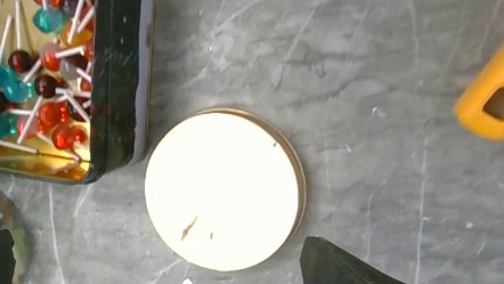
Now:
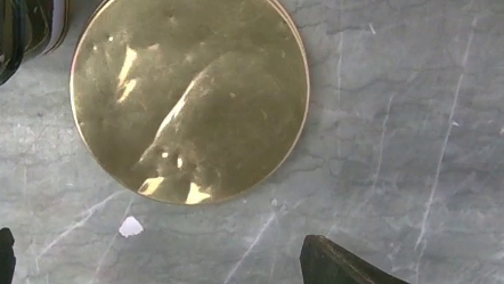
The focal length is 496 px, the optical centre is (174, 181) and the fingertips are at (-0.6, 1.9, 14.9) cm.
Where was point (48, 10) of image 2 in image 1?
[130, 138]
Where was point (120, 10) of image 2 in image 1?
[175, 136]
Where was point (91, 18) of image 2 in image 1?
[159, 142]
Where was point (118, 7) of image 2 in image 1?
[174, 134]
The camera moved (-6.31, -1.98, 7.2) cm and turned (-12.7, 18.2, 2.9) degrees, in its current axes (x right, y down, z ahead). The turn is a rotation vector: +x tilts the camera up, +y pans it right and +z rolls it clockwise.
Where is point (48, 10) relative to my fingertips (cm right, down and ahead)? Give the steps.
Match in image 1: (130, 138)
Lens distortion: small
Without the rotation = (130, 138) rotated by (12.7, -18.2, -2.9) degrees = (-52, 20)
Shift in x = -52 - 48 = -100 px
Pixels from centre = -52 - 174 = -226 px
Depth = (focal length * move right - pixels from centre * move ahead) / shift = (496 * (-6.31) - (-226) * 7.2) / (-100) = (-3129.76 - (-1627.2)) / (-100) = -1502.56 / (-100) = 15.0 cm
Right of the camera = (x - centre x) * depth / focal length = (48 - 174) * 15.0 / 496 = -3.8 cm
Down from the camera = (y - centre y) * depth / focal length = (10 - 181) * 15.0 / 496 = -5.2 cm
From the fingertips = (right, down, depth) - fingertips = (-3.8, -5.2, 15.0) - (-0.6, 1.9, 14.9) = (-3.2, -7.1, 0.1) cm
Between the fingers? no
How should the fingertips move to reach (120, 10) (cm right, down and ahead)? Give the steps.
Match in image 1: (175, 136)
Lens distortion: small
Without the rotation = (175, 136) rotated by (12.7, -18.2, -2.9) degrees = (2, 19)
Shift in x = 2 - 120 = -118 px
Pixels from centre = 2 - 174 = -172 px
Depth = (focal length * move right - pixels from centre * move ahead) / shift = (496 * (-6.31) - (-172) * 7.2) / (-118) = (-3129.76 - (-1238.4)) / (-118) = -1891.36 / (-118) = 16.0 cm
Right of the camera = (x - centre x) * depth / focal length = (120 - 174) * 16.0 / 496 = -1.7 cm
Down from the camera = (y - centre y) * depth / focal length = (10 - 181) * 16.0 / 496 = -5.5 cm
From the fingertips = (right, down, depth) - fingertips = (-1.7, -5.5, 16.0) - (-0.6, 1.9, 14.9) = (-1.1, -7.4, 1.1) cm
Between the fingers? no
